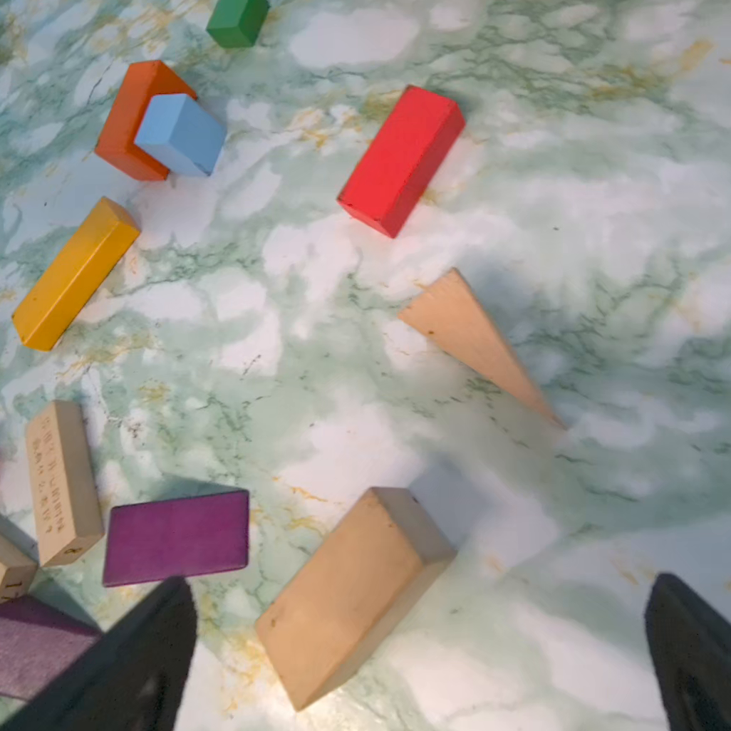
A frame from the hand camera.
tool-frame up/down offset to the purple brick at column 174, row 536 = 7cm down
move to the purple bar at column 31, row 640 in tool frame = 17cm left, then 12cm down, then 7cm forward
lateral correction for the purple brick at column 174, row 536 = 10cm left
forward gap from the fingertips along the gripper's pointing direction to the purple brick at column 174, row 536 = 8cm
